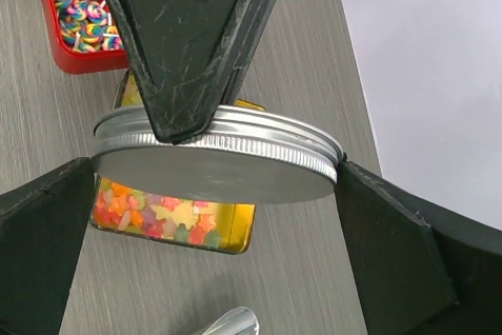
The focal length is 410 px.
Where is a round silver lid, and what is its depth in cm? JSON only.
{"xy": [255, 156], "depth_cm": 10.8}
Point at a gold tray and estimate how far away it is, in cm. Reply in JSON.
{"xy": [201, 224], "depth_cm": 47.0}
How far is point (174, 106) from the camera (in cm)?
10.0
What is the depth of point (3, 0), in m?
0.433
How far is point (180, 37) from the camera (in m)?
0.099
